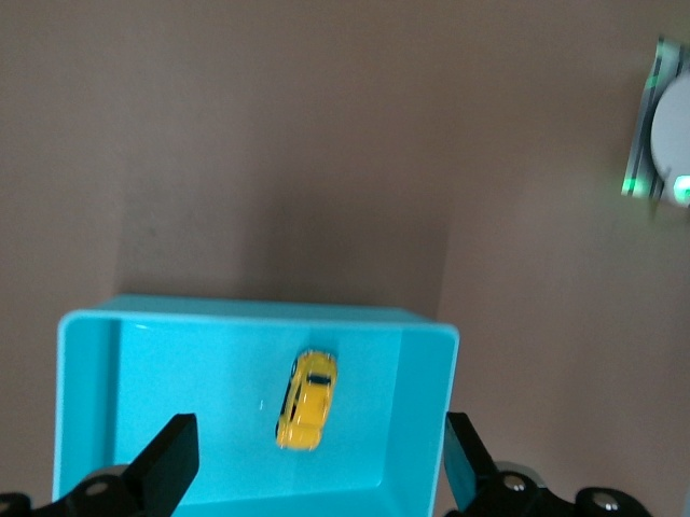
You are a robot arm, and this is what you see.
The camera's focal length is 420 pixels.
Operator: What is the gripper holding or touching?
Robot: The gripper seems to be holding the light blue bin between its black fingers.
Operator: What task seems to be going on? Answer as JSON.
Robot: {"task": "gripping or moving a blue bin with a yellow toy car inside"}
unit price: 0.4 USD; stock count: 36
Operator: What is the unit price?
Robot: The unit price is 0.4 USD.
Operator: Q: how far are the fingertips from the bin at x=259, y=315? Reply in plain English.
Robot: The straight-line distance between the gripper tips and the bin at x=259, y=315 is 19.1 cm.
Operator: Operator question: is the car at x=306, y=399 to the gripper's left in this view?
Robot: yes
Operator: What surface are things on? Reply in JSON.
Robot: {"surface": "plain brownish flat surface"}
